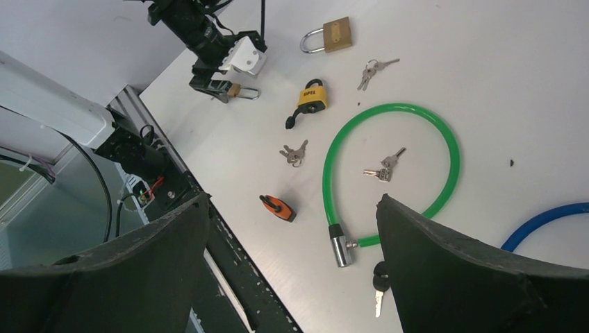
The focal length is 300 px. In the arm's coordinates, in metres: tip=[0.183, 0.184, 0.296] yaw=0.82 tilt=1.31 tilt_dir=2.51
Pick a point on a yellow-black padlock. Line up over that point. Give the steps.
Yellow-black padlock: pixel (313, 95)
Where the gripper would land: (381, 255)
Offset right in the picture: about -0.082 m
Offset up in the picture: about 0.262 m
Picture right, in the arm's axes = (cos(yaw), sin(yaw)) = (cos(0.82), sin(0.82)) = (0.682, 0.731)
Picture up, in the arm's axes = (-sin(yaw), cos(yaw)) = (-0.731, 0.682)
Move = offset right * picture right + offset up * picture up = -0.082 * (0.682, 0.731) + 0.262 * (-0.731, 0.682) = (-0.247, 0.119) m
Goal = tip + move = (0.183, 0.184) + (-0.247, 0.119) = (-0.064, 0.303) m
Length of the move = sqrt((-0.247)^2 + 0.119^2) = 0.274 m
Already lined up (within 0.02 m)? 0.274 >= 0.02, so no
